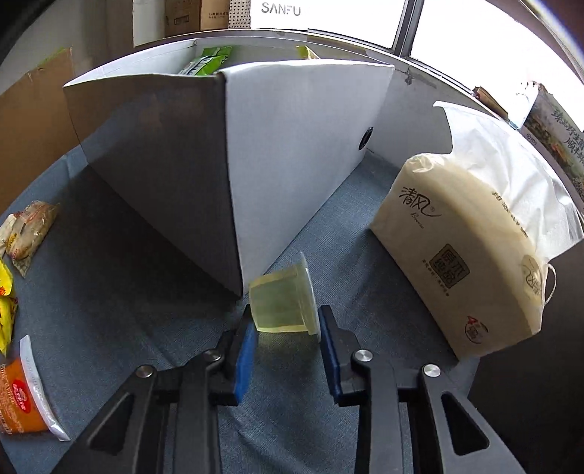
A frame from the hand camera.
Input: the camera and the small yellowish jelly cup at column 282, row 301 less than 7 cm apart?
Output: nope
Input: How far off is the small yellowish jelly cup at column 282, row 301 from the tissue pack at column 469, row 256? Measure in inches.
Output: roughly 4.2 in
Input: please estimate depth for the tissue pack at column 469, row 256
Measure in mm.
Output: roughly 102 mm
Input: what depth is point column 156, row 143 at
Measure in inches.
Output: roughly 2.7 in
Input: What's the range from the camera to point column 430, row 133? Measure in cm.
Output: roughly 20.7 cm
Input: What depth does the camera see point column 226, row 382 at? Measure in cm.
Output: roughly 6.4 cm
